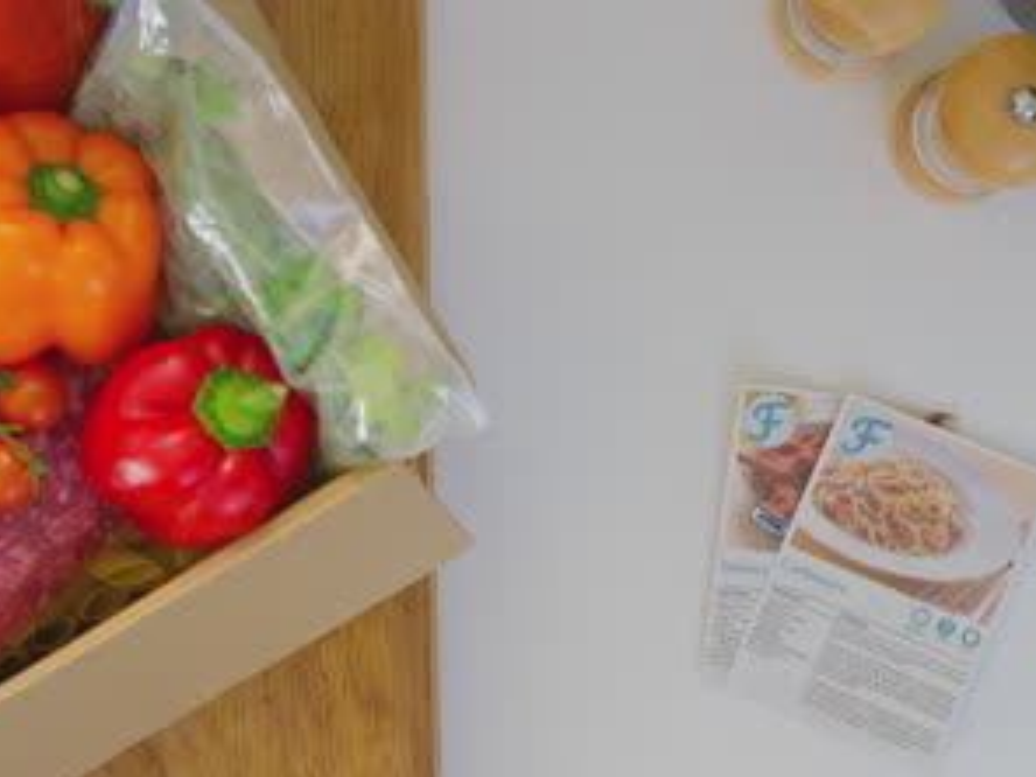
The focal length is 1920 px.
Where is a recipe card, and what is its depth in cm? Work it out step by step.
Pixel: (890, 579)
Edge pixels: (827, 722), (953, 435)
Size in pixels = √((953 − 827)² + (722 − 435)²) = 313 px
Physical size ≈ 13.7 cm
Depth = focal length × physical size / size in pixels = 1920 × 13.7 / 313 = 84.0 cm
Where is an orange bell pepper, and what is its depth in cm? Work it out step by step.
Pixel: (47, 243)
Edge pixels: (40, 113), (47, 348)
Size in pixels = √((47 − 40)² + (348 − 113)²) = 235 px
Physical size ≈ 8.5 cm
Depth = focal length × physical size / size in pixels = 1920 × 8.5 / 235 = 69.4 cm
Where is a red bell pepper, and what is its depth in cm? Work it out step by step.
Pixel: (197, 439)
Edge pixels: (85, 470), (309, 404)
Size in pixels = √((309 − 85)² + (470 − 404)²) = 234 px
Physical size ≈ 8.5 cm
Depth = focal length × physical size / size in pixels = 1920 × 8.5 / 234 = 69.7 cm
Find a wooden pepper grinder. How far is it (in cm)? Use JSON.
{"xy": [992, 120], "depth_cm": 77.3}
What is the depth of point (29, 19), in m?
0.692
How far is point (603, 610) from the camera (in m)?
0.822
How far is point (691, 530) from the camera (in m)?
0.827
